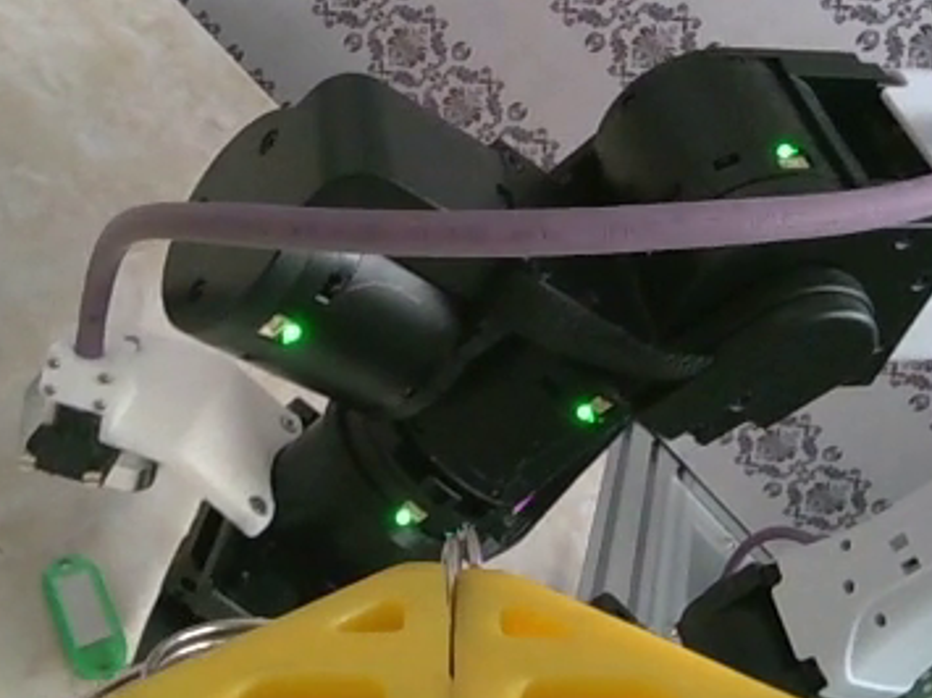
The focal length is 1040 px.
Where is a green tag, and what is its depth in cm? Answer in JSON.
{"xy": [85, 615], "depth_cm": 38.0}
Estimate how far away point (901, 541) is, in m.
0.437
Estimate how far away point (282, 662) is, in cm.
7.4
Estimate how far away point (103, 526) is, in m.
0.414
